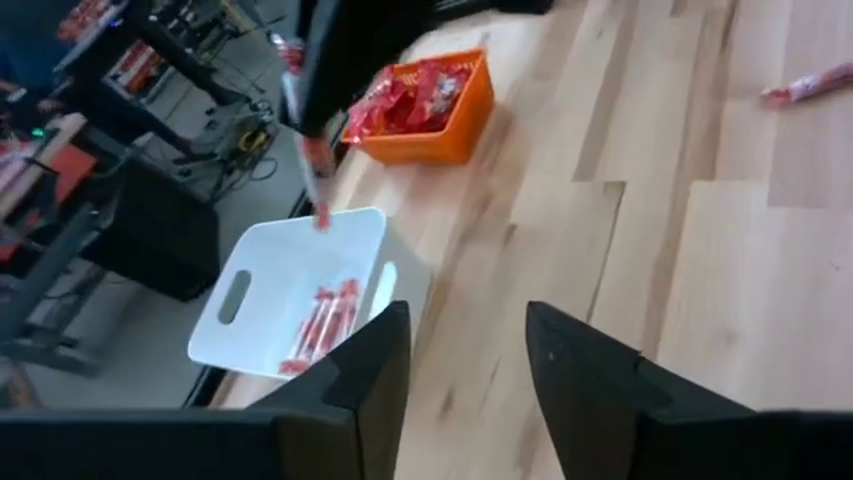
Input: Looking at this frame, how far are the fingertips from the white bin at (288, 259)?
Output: approximately 37.8 cm
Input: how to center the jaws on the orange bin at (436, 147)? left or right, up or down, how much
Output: left by 0.5 cm, up by 0.1 cm
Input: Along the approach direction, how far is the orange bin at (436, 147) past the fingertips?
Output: approximately 32.7 cm
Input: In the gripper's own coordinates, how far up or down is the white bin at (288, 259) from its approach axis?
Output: down by 11.4 cm
